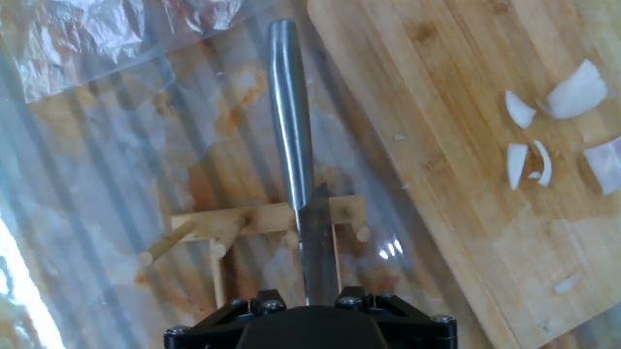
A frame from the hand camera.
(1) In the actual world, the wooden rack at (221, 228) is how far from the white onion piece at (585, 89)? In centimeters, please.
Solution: 29.2 cm
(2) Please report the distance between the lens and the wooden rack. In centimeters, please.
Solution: 35.1 cm
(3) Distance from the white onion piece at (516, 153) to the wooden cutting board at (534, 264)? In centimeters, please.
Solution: 9.2 cm
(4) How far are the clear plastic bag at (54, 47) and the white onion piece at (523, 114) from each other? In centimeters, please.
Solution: 37.7 cm
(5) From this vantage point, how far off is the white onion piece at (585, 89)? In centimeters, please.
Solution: 31.9 cm
